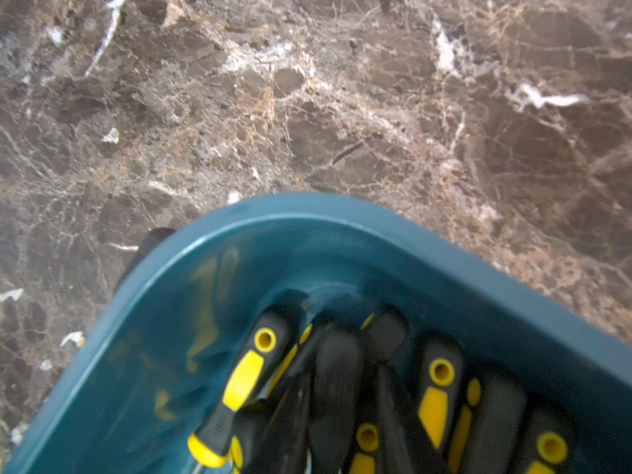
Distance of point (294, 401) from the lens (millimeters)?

81 mm

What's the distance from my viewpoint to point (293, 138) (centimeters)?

13.4 cm

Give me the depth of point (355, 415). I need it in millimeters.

79 mm

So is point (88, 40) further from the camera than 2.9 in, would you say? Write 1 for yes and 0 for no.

1

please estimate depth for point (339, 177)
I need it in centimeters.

12.6 cm

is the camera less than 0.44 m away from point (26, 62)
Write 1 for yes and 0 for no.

1

